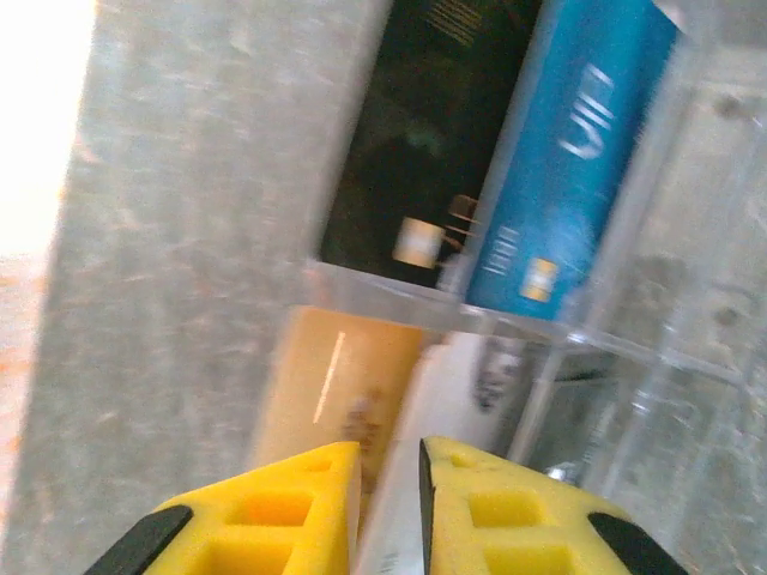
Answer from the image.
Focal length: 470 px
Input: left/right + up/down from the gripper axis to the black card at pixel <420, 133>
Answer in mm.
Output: 8 mm right; 57 mm up
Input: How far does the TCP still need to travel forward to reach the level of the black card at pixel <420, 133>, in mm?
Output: approx. 45 mm
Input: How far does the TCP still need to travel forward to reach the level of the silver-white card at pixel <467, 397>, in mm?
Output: approx. 29 mm
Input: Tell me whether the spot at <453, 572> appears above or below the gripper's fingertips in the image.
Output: below
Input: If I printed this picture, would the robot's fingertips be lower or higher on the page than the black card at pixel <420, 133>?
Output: lower
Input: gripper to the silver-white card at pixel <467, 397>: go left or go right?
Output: right
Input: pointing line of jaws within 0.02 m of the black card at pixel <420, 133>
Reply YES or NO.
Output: NO
